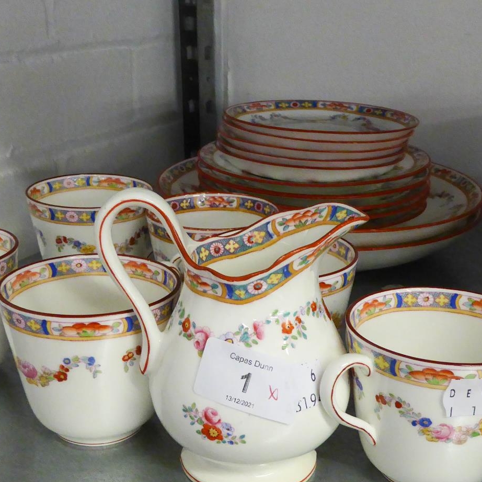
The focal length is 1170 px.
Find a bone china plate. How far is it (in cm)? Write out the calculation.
Position in the image: (321, 120)
Endpoints: (224, 114), (416, 125)
Apparent span = sqrt((416 - 224)**2 + (125 - 114)**2) = 192 px
Real span ~ 12.0 cm
Distance = focal length * real span / apparent span = 1170 * 12.0 / 192 = 73.1 cm
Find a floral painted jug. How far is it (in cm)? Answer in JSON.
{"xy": [253, 319], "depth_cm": 47.8}
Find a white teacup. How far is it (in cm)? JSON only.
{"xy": [424, 376], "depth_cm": 47.2}
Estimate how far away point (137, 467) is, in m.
0.53
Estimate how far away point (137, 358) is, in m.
0.52
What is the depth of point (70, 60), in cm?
75.7
